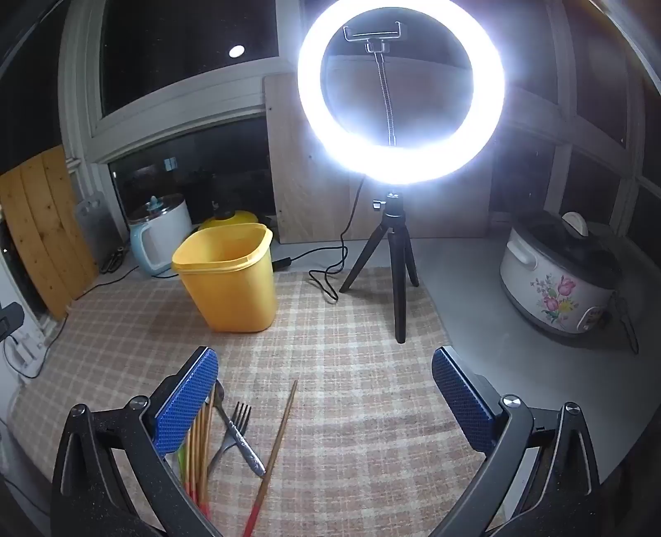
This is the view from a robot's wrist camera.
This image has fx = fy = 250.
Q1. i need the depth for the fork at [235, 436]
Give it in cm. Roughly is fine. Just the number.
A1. 25

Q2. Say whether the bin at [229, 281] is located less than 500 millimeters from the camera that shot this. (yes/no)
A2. Yes.

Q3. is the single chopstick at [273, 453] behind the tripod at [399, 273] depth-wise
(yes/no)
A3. No.

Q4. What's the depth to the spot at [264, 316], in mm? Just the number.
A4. 374

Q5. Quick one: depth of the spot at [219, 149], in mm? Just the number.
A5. 585

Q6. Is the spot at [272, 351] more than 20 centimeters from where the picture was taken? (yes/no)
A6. Yes.

